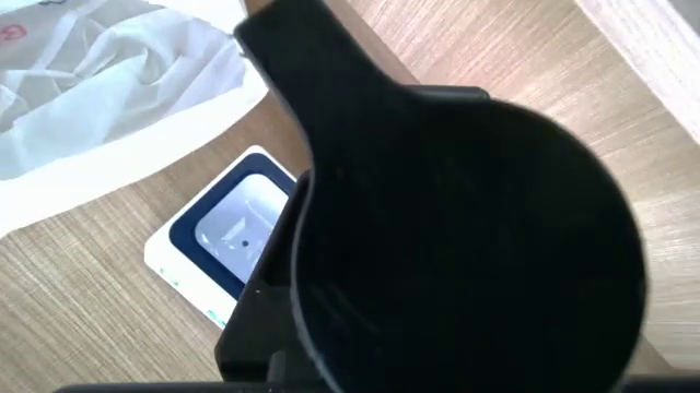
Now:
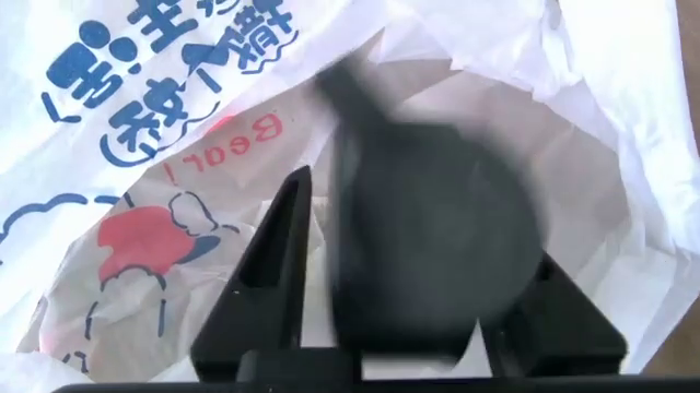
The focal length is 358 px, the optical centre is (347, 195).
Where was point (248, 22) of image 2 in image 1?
out of view
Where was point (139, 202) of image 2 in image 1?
out of view
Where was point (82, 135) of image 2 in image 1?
out of view
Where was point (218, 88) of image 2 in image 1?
out of view
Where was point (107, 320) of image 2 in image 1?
out of view
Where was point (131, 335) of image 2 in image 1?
out of view
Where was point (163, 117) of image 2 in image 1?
out of view
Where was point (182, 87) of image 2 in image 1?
out of view
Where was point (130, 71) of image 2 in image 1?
out of view
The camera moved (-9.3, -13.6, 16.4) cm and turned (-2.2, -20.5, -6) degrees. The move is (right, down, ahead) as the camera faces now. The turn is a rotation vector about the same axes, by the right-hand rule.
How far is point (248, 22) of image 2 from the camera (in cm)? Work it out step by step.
Same point in image 1: out of view, so can't triangulate
Depth ~ 16.1 cm
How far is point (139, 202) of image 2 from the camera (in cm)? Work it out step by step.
Same point in image 1: out of view, so can't triangulate
Depth ~ 18.2 cm
